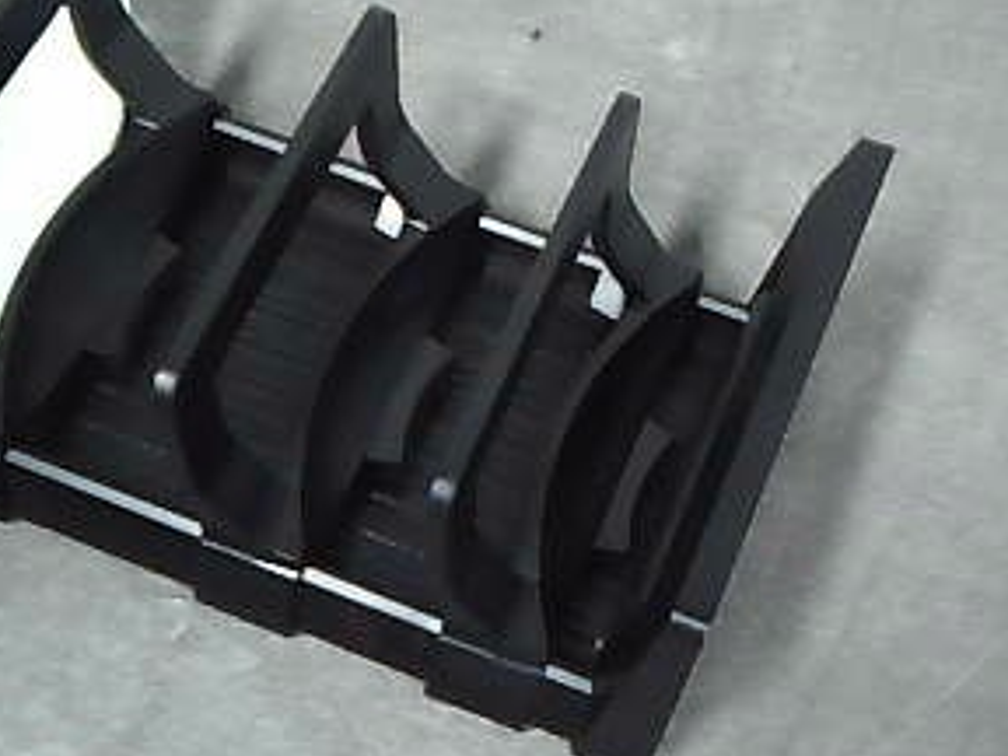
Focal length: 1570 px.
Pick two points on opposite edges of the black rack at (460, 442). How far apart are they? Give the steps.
True size ≈ 12.1 cm
Edges: (202, 595), (398, 86)
Size in the image = √((398 - 202)² + (595 - 86)²) = 545 px
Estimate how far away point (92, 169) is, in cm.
37.2
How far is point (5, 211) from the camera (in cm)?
37.0
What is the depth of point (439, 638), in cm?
33.0
